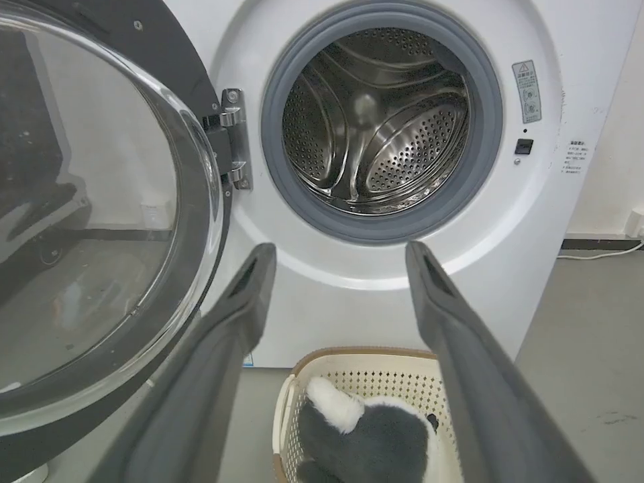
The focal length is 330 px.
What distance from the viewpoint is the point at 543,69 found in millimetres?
387

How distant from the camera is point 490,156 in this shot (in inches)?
17.74

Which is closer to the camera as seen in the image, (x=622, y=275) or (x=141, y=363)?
(x=141, y=363)

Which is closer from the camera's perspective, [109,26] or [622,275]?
[109,26]

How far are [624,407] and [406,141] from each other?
71.9 cm

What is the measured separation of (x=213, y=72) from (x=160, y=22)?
0.377ft

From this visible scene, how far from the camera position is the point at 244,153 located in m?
0.475

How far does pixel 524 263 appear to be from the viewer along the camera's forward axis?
0.511m

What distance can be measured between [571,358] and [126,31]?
3.125ft

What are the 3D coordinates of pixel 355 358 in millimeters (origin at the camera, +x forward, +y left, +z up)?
(555, -57, -197)

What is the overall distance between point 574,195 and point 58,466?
0.917 m

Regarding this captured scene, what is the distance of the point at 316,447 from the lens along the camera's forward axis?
1.635ft

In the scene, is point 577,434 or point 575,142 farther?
point 577,434

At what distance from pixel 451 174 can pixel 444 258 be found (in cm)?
13.9

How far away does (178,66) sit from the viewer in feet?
1.112

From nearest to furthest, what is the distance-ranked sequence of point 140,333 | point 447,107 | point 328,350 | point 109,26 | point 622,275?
point 109,26, point 140,333, point 328,350, point 447,107, point 622,275

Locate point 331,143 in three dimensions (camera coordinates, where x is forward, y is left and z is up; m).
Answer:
(0.820, -0.022, 0.246)

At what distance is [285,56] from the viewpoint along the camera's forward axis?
1.361ft

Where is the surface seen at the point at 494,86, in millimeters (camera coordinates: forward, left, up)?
(404, -225, 202)

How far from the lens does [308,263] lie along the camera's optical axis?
55.9 cm

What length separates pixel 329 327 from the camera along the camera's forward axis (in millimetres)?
605

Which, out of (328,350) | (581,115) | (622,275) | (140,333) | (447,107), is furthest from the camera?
(622,275)

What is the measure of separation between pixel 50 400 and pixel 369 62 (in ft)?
2.351
